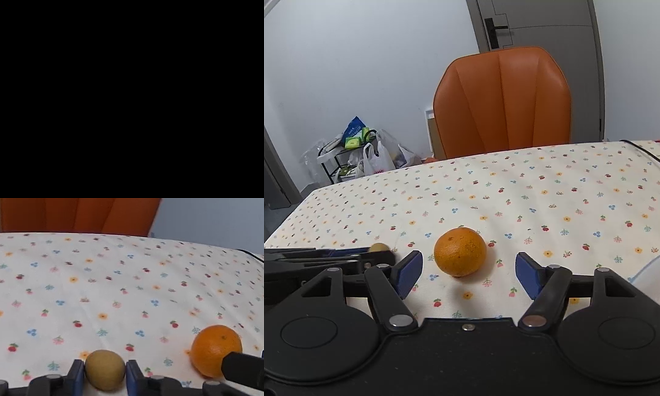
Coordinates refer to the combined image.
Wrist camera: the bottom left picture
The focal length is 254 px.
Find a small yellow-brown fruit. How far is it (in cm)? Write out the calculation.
Position in the image: (104, 377)
Endpoints: (101, 391), (107, 350)
Size in the image = √((107 − 101)² + (391 − 350)²) = 41 px
Actual size ≈ 2.7 cm
Depth = focal length × actual size / size in the image = 254 × 2.7 / 41 = 16.7 cm
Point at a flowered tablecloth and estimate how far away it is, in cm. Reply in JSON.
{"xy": [41, 296], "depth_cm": 22.4}
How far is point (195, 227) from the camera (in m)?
1.396
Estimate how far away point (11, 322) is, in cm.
19.5
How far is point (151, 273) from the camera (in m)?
0.291
